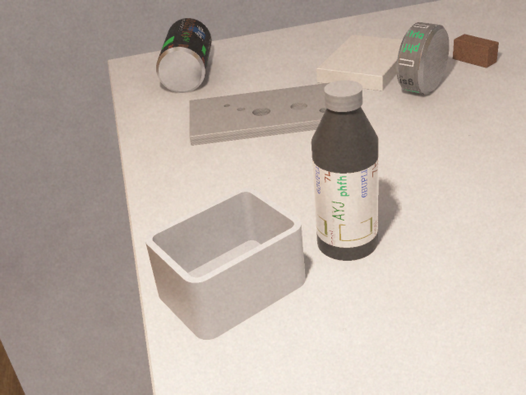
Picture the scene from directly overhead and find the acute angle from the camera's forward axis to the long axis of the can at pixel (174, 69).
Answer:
4 degrees
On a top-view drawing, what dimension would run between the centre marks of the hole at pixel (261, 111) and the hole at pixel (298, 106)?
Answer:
4.7 cm
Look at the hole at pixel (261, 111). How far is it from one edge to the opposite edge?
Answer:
2.2 cm
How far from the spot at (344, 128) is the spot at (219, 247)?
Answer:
15.9 cm
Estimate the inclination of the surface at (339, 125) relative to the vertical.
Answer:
26 degrees
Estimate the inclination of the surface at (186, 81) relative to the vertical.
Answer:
0 degrees
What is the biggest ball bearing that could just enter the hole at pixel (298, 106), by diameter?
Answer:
2.1 cm
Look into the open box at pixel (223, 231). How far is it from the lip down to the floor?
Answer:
5.4 cm
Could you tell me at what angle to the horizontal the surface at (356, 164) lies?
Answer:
90 degrees
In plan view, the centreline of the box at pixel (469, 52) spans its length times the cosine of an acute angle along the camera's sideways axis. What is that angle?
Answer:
48 degrees
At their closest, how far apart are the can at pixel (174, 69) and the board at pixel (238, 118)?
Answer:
4.6 cm
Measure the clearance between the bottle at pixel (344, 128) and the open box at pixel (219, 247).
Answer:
3.1 cm
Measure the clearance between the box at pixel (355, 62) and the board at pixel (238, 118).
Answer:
1.7 cm
